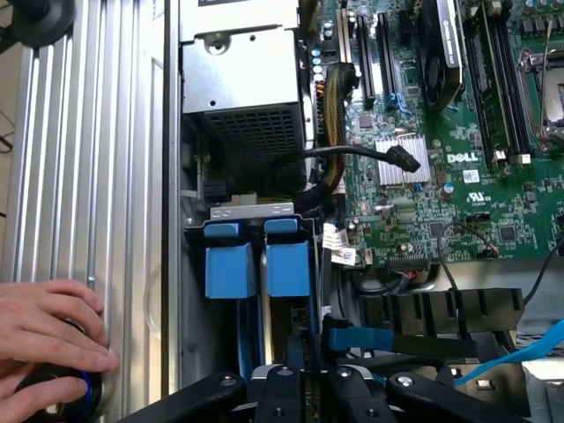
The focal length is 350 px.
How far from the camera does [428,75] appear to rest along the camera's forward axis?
0.994ft

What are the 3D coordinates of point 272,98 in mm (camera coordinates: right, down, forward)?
(-5, -62, 184)

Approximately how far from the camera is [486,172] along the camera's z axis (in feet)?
1.023

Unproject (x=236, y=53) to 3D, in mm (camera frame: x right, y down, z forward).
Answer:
(-25, -90, 192)

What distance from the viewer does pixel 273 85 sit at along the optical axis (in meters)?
0.186

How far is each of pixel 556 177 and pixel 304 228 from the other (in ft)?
0.875

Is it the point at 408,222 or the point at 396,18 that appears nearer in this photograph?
the point at 408,222

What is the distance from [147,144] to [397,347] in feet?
1.097

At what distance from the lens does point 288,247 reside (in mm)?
179

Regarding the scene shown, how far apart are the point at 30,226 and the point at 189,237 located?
29.2cm

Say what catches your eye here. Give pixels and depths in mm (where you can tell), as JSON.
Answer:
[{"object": "disk", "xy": [288, 268], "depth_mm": 177}, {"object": "blue cable", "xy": [529, 353]}]

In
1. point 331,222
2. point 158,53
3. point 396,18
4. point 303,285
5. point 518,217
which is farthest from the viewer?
point 158,53

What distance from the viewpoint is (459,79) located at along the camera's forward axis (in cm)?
25.9

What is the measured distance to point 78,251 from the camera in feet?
1.194

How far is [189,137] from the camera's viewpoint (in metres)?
0.198

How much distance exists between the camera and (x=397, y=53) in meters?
0.341

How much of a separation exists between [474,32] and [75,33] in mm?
439

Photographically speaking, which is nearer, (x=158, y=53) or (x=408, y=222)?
(x=408, y=222)
